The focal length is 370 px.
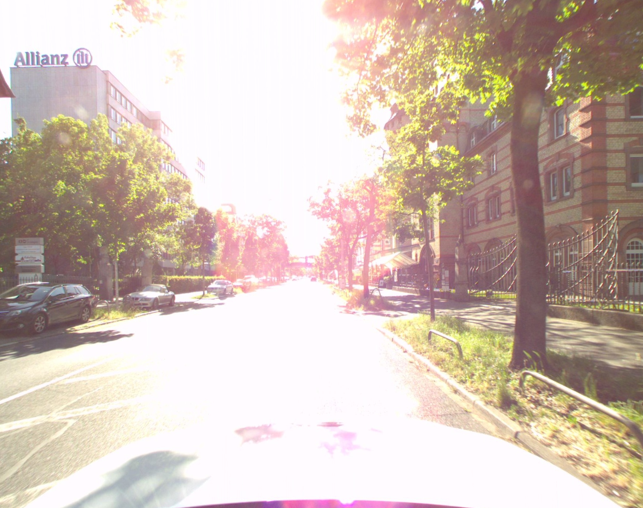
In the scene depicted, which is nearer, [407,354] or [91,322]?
[407,354]

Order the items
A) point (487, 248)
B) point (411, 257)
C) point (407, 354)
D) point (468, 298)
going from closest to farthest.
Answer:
1. point (407, 354)
2. point (468, 298)
3. point (487, 248)
4. point (411, 257)

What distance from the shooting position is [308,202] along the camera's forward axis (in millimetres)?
28317

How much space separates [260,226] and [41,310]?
6385 cm

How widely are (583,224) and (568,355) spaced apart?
15585mm

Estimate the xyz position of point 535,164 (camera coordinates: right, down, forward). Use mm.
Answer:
(2862, -1165, 5134)

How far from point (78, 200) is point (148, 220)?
2.83 m

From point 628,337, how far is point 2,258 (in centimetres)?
4639

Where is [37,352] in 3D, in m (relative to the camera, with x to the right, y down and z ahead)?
(-6.48, 2.21, 8.04)

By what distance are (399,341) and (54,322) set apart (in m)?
11.2

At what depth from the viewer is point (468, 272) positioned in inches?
667

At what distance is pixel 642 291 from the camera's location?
17499 millimetres

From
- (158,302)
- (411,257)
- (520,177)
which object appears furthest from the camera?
(411,257)

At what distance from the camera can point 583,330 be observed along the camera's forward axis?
8.19 m

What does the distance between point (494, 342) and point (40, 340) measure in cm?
1148

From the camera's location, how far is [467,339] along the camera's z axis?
6.81 meters

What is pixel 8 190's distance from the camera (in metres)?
26.7

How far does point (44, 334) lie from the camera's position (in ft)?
35.4

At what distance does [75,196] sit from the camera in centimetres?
1571

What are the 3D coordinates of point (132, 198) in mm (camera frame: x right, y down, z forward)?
(-8949, -2556, 17247)

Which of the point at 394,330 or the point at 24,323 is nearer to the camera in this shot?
the point at 394,330

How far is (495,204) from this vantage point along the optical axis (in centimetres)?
2655

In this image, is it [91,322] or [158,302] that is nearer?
[91,322]
